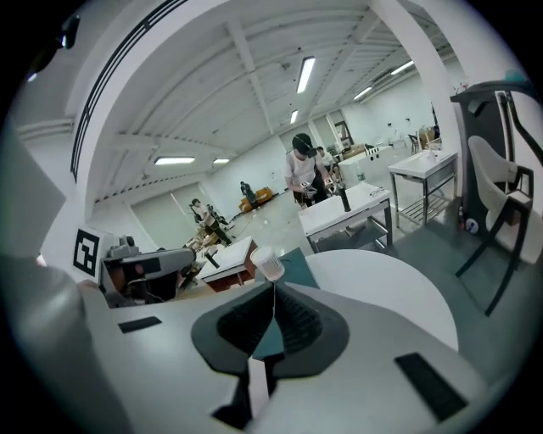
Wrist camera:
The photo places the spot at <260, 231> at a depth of 3.62 meters.
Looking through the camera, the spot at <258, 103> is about 2.68 meters away.
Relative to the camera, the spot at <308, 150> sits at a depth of 1.10 meters.
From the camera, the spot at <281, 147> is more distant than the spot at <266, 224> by 1.50 meters.
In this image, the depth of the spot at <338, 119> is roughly 4.97 meters.
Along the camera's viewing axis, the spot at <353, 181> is 3.17 meters out.
